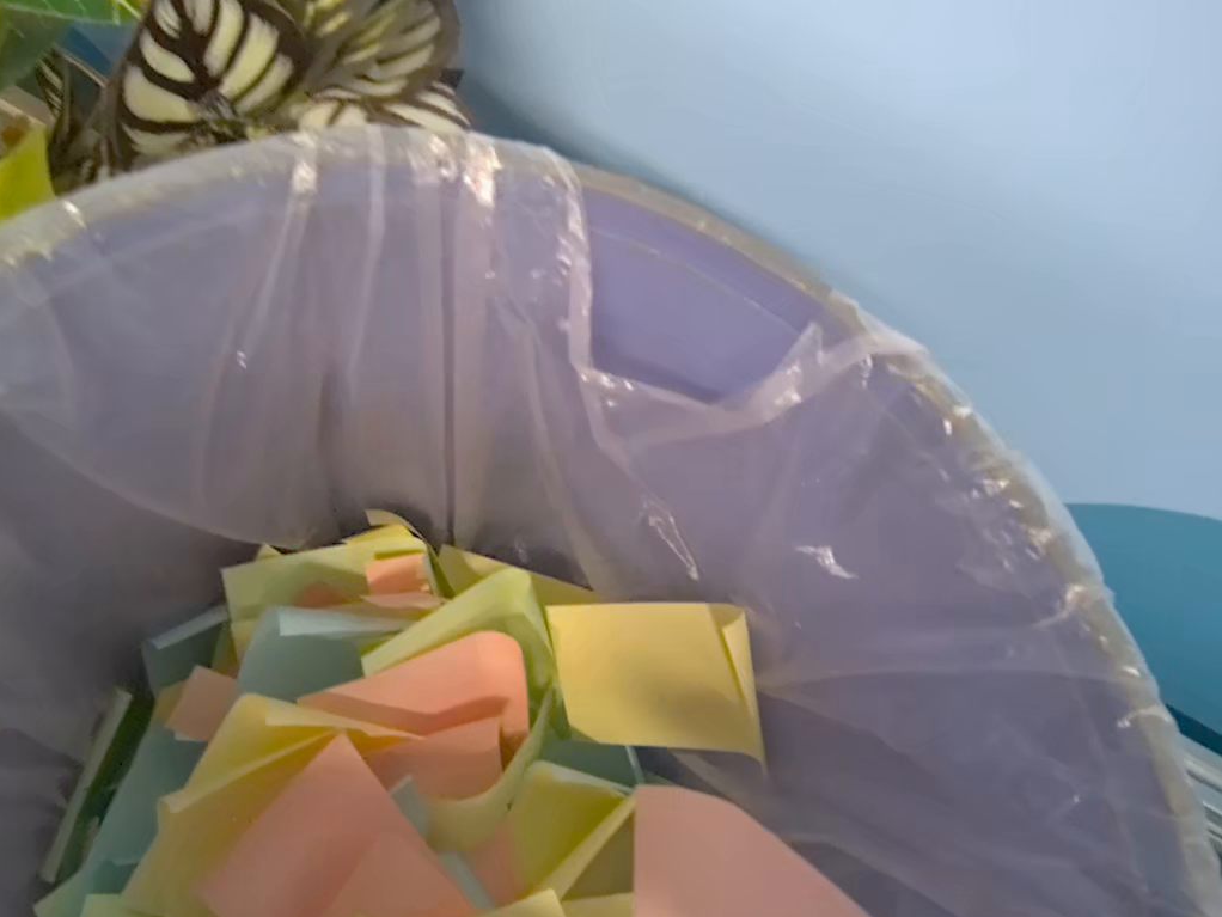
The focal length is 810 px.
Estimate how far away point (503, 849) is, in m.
0.24
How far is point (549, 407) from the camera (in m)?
0.21
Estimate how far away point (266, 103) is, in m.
0.20
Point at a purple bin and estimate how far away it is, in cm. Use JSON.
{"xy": [283, 336], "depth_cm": 18.0}
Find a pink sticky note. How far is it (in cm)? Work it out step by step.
Location: (307, 839)
Edges: (264, 809), (339, 890)
Apparent size = √((339 − 264)² + (890 − 809)²) = 110 px
Real size ≈ 2.8 cm
Distance = focal length × real size ÷ apparent size = 810 × 2.8 ÷ 110 = 20.6 cm
